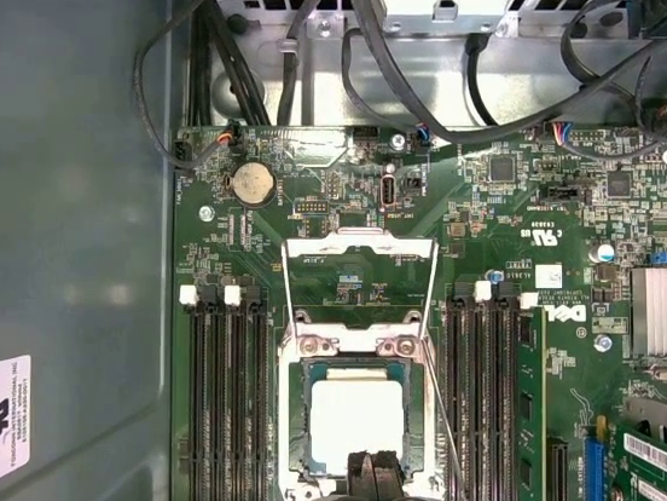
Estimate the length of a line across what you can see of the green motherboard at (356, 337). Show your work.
Real span ≈ 22.7 cm
Edges: (173, 333), (636, 344)
Span in the image = √((636 - 173)² + (344 - 333)²) = 463 px
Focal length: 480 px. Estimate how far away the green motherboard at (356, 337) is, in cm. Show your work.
Distance = focal length · real span / span in the image = 480 · 22.7 / 463 = 23.5 cm
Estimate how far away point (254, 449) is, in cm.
23.0
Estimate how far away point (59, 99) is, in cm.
14.4
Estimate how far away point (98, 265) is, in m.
0.170
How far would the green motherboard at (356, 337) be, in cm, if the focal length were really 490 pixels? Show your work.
Distance = focal length · real span / span in the image = 490 · 22.7 / 463 = 24.0 cm
